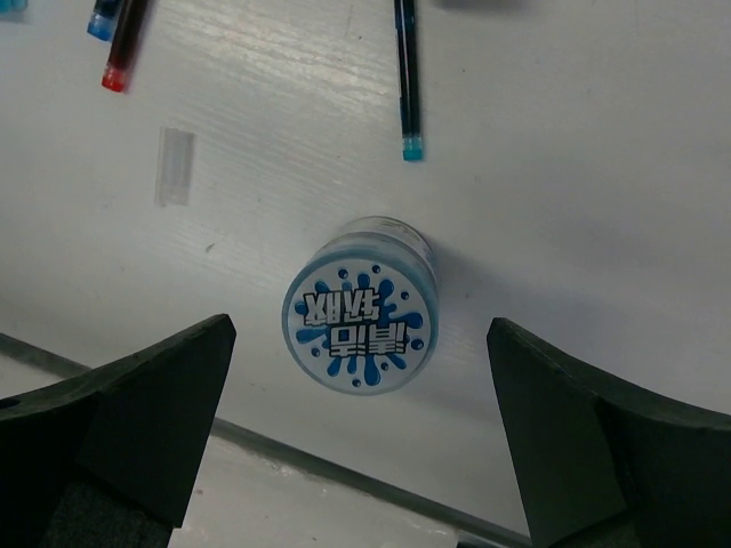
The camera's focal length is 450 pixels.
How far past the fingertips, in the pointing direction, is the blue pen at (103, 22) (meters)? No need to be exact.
Looks like 0.15 m.
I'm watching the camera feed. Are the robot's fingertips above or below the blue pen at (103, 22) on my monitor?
In the photo, the robot's fingertips are below the blue pen at (103, 22).
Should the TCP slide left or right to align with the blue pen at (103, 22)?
Left, that's it.
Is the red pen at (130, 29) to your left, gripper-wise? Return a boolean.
true
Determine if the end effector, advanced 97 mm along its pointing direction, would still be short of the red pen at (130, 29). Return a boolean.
true
